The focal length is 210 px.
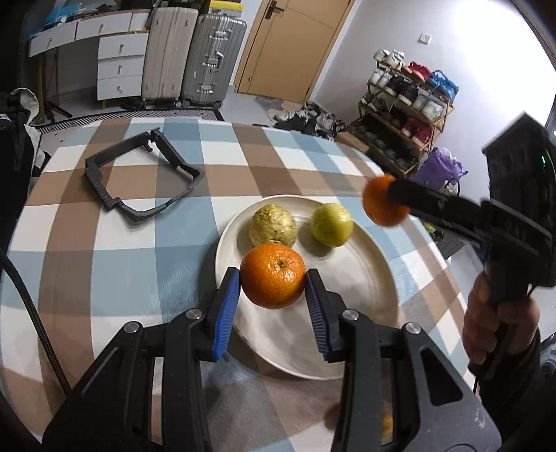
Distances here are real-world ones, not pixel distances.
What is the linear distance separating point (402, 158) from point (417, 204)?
5.163 ft

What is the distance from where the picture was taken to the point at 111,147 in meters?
0.209

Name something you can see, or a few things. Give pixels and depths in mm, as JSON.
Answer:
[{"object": "white plate", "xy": [368, 278], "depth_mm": 236}, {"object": "rough yellow-brown fruit", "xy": [274, 225], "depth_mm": 185}, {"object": "smooth green-yellow fruit", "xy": [332, 225], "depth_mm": 221}]

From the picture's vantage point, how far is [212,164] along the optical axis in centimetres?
28.9

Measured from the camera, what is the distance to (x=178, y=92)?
1256 mm

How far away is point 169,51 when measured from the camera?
3.175 ft

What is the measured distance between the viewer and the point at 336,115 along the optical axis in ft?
6.905

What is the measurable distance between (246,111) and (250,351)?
1829 mm

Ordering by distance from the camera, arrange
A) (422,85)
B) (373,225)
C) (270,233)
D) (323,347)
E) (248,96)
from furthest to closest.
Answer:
(248,96)
(422,85)
(373,225)
(270,233)
(323,347)

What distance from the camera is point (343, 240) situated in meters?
0.220

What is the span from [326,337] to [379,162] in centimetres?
173.9

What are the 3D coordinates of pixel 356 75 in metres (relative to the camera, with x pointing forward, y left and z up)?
(1.754, -0.880, 1.502)

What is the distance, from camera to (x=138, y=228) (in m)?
0.185

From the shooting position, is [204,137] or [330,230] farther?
[204,137]

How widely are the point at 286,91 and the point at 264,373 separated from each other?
2.573m

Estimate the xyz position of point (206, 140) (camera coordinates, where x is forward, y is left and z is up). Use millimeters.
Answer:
(325, 110, 128)

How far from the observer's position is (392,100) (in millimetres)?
1307

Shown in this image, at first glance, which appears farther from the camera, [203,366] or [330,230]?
[330,230]
